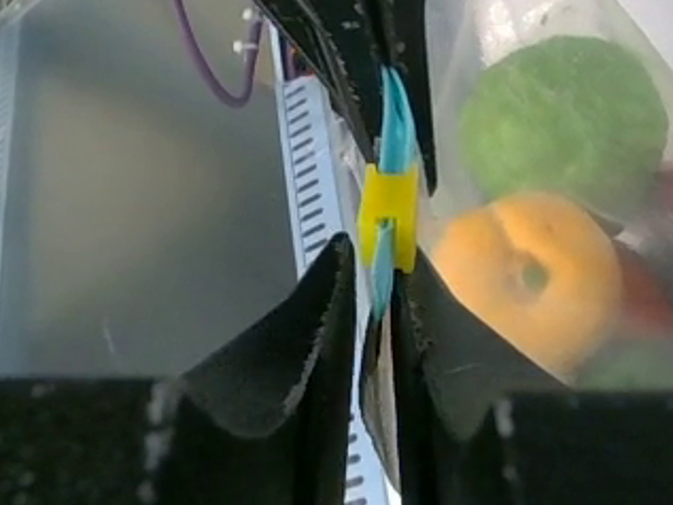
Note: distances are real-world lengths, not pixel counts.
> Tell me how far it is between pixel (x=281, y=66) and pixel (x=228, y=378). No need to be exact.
Approx. 21 inches
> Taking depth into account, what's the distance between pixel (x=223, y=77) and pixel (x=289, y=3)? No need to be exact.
Approx. 19 inches
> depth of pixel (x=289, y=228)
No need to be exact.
Approx. 22 inches
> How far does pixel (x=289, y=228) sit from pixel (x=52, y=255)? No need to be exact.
Approx. 11 inches
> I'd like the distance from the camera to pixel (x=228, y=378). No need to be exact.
Approx. 3 inches
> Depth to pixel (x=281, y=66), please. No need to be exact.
Approx. 23 inches
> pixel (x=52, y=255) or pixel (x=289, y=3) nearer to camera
Pixel (x=289, y=3)
